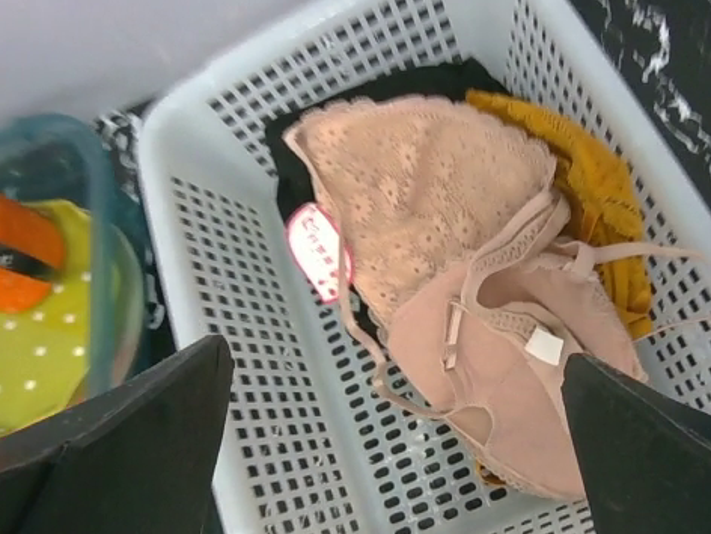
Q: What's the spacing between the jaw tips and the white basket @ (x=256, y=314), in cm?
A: Distance is 23.7 cm.
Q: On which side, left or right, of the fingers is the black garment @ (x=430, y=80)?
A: For the black garment @ (x=430, y=80), it's right.
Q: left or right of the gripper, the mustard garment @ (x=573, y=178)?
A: Right, as far as I can tell.
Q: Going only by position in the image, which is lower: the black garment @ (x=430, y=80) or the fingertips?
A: In the image, the fingertips appear lower than the black garment @ (x=430, y=80).
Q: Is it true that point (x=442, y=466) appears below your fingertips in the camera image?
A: Yes.
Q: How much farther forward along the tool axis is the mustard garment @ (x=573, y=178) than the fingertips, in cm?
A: Something like 13.5 cm.
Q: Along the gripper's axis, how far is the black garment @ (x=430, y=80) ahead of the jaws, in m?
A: About 0.248 m, forward only.
